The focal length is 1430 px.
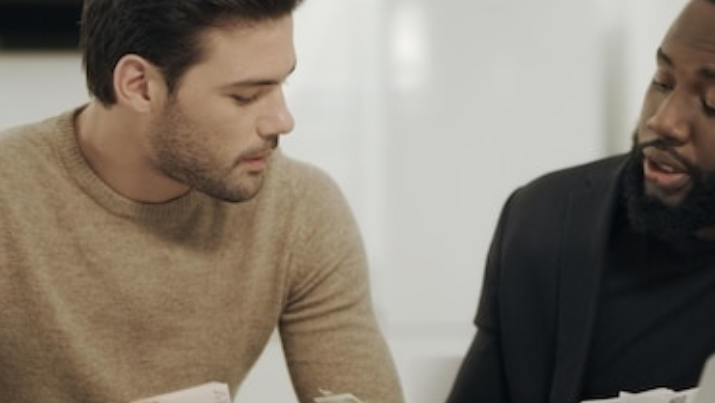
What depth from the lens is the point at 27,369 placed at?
1807mm

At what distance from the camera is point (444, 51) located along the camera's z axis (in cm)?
442

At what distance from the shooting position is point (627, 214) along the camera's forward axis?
2006 mm

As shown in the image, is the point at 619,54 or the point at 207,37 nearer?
the point at 207,37

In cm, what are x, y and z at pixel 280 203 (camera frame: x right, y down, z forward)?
(-10, 0, 194)

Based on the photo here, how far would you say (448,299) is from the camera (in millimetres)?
4374

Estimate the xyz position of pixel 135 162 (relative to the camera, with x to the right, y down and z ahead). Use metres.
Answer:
(-0.29, -0.05, 1.87)

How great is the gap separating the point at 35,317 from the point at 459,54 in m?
2.80

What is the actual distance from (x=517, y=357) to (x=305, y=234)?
0.33 m

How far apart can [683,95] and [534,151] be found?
8.20ft

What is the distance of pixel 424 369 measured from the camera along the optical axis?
6.45 ft

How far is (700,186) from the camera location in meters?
1.92

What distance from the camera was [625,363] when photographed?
196 cm

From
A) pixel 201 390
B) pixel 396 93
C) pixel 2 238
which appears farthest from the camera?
pixel 396 93

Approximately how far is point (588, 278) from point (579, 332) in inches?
3.1

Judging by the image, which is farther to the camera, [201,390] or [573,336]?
[573,336]

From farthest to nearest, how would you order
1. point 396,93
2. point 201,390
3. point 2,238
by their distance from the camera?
point 396,93 → point 2,238 → point 201,390

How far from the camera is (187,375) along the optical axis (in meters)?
1.86

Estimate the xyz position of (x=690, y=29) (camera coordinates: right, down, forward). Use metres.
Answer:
(0.46, -0.24, 1.96)

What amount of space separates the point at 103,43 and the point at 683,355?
89 cm

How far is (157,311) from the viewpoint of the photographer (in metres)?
1.84

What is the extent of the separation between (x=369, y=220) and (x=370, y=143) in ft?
0.82
